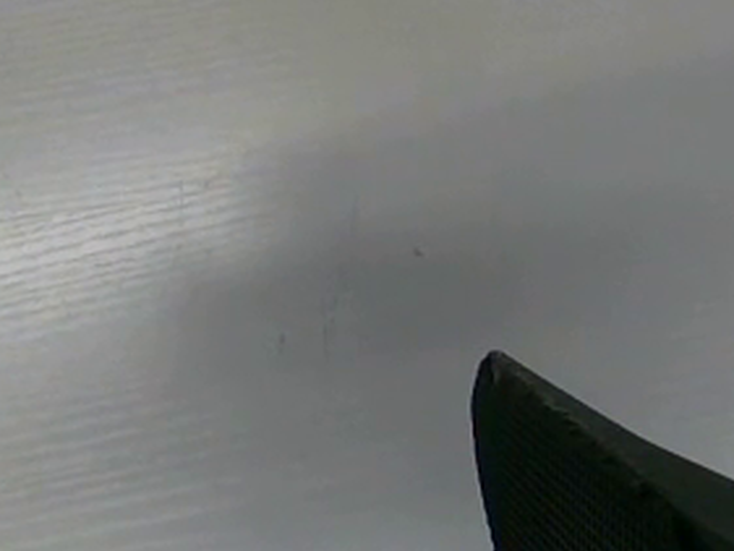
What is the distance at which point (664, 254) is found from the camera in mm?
331

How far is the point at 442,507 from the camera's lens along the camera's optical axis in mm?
330

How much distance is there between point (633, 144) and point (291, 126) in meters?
0.10

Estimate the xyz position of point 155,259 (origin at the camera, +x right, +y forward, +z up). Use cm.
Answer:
(-6.7, 31.9, 0.5)

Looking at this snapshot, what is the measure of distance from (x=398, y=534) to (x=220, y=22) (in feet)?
0.56

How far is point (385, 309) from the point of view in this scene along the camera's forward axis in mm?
325

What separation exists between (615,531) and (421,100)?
23.6 cm

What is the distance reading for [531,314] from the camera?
329mm

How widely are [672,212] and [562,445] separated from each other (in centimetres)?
23.2

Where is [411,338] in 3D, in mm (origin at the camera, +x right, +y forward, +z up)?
(13, 327, -19)

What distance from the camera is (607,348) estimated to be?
0.33 meters

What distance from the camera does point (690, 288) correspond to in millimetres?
333

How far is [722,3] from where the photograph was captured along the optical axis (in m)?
0.33

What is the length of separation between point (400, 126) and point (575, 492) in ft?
0.74

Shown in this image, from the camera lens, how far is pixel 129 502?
0.32 metres

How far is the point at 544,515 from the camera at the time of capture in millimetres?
119

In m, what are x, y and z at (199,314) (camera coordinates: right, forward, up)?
(-0.053, 0.321, -0.012)

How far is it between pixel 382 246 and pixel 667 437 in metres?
0.11
